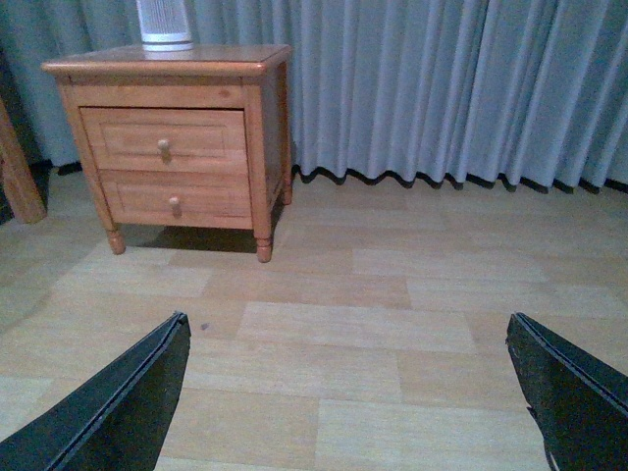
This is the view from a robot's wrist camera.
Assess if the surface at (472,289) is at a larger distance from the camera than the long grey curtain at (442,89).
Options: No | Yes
No
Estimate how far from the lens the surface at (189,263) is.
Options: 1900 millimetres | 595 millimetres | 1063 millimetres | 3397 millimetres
1063 millimetres
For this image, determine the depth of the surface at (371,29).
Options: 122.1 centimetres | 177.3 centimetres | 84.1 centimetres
122.1 centimetres
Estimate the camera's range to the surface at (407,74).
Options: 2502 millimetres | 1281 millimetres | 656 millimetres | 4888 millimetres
1281 millimetres
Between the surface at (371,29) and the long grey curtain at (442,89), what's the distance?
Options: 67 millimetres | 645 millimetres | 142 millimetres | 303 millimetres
303 millimetres
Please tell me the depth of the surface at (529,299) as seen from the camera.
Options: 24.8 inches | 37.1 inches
37.1 inches
